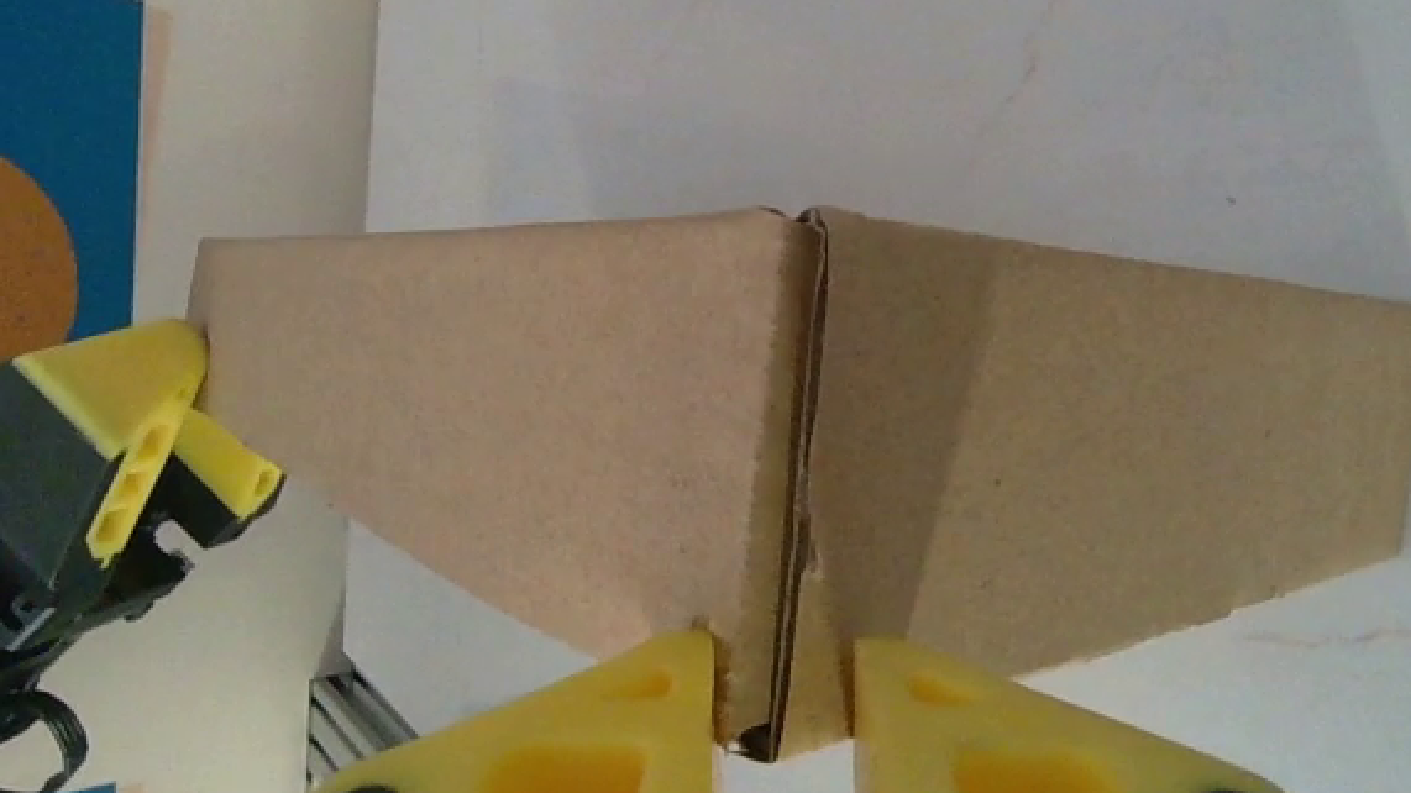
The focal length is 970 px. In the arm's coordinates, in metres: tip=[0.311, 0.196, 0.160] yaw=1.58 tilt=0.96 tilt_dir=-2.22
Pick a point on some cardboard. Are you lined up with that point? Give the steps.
Cardboard: pixel (816, 433)
Going straight down, the gripper lands at: (799, 683)
Gap right in the image ≈ 0.007 m
Gap up in the image ≈ 0.025 m
Image right, in the arm's axes = (cos(yaw), sin(yaw)) = (cos(1.58), sin(1.58)) = (-0.009, 1.000)
Image up, in the arm's axes = (-sin(yaw), cos(yaw)) = (-1.000, -0.009)
Move = gap right * image right + gap up * image up = 0.007 * (-0.009, 1.000) + 0.025 * (-1.000, -0.009) = (-0.025, 0.007) m
Target = tip + move = (0.311, 0.196) + (-0.025, 0.007) = (0.286, 0.203) m
Length of the move = sqrt((-0.025)^2 + 0.007^2) = 0.026 m
Lined up (within 0.02 m)? 0.026 >= 0.02, so no
